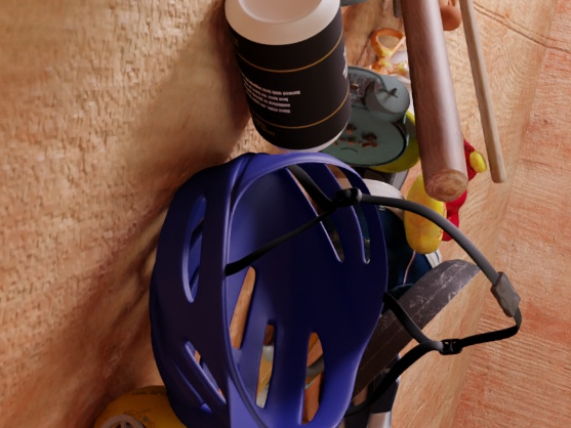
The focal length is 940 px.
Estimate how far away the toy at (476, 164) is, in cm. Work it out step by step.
Edges: (467, 140), (410, 247)
Physical size: about 11.6 cm
Size in pixels = sqrt((467 - 410)^2 + (247 - 140)^2) = 121 px
Distance from the camera = focal length * physical size / size in pixels = 940 * 11.6 / 121 = 90.1 cm
